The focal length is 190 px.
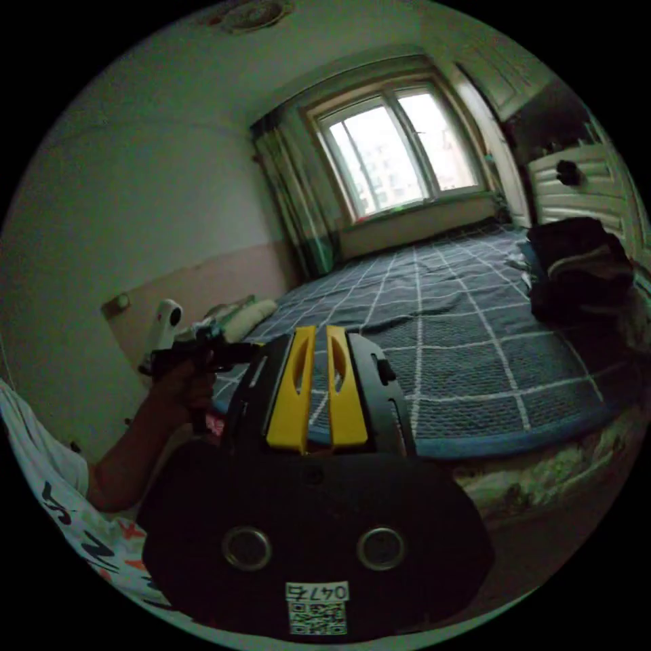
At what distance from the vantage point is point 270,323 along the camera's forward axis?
134.1 cm

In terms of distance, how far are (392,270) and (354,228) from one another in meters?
1.352

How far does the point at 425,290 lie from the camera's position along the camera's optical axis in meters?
0.889

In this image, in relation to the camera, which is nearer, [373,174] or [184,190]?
[184,190]

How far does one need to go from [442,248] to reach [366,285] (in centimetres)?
103.8

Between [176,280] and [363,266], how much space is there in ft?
5.985

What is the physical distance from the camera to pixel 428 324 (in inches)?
24.25

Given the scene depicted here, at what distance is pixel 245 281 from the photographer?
1.886 meters

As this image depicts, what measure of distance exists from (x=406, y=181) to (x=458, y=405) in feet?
9.756

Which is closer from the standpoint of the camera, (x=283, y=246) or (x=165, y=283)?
(x=165, y=283)

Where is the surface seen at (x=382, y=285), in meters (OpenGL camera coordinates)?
(0.351, 0.299, -1.189)

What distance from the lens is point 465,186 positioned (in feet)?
5.559

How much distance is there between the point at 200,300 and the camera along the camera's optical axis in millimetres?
1438

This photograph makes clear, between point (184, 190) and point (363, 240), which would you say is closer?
point (184, 190)

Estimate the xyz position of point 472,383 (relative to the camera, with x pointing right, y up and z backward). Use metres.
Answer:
(0.316, -0.113, -0.340)

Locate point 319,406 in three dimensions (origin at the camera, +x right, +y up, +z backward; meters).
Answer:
(-0.021, -0.178, -0.436)

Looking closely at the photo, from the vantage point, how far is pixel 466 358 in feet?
1.351

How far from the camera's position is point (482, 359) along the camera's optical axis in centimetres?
38.2

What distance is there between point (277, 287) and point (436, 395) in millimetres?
2213

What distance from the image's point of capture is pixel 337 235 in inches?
97.97

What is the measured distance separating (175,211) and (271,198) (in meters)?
1.498
